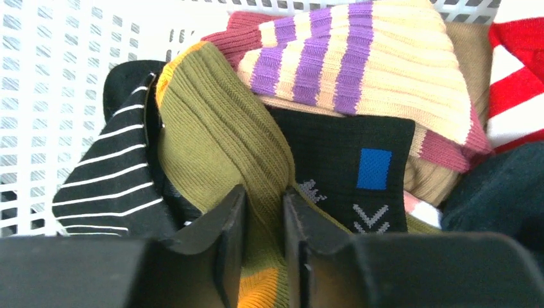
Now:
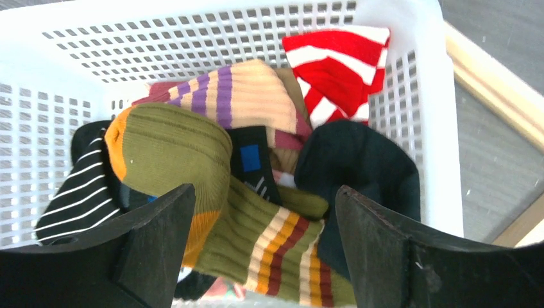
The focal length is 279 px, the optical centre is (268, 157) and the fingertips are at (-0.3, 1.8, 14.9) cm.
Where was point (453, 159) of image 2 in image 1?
out of view
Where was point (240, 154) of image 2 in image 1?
[358, 160]
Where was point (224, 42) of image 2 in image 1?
out of view
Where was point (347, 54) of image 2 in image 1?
out of view
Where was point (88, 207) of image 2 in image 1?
[122, 186]
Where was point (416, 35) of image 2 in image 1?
out of view
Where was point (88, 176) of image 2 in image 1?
[124, 141]
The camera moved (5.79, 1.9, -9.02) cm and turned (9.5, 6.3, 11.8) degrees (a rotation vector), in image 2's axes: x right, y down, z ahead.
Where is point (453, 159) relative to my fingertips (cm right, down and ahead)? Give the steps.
Same point in image 1: out of view, so can't triangulate
Depth by eye ≈ 17.6 cm
Right of the camera = (x - centre x) * depth / focal length = (453 - 268) * 17.6 / 279 = 11.7 cm
Down from the camera = (y - centre y) * depth / focal length = (159 - 157) * 17.6 / 279 = 0.1 cm
From the fingertips = (right, down, depth) - fingertips = (11.7, 0.1, 17.6) - (-0.3, 1.8, 14.9) = (12.0, -1.7, 2.7) cm
Between the fingers? no
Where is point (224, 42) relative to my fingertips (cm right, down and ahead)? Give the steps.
Same point in image 1: out of view, so can't triangulate
Depth by eye ≈ 23.4 cm
Right of the camera ≈ -3.7 cm
Down from the camera ≈ -9.8 cm
From the fingertips = (right, down, depth) - fingertips = (-3.7, -9.8, 23.4) - (-0.3, 1.8, 14.9) = (-3.4, -11.6, 8.5) cm
Between the fingers? no
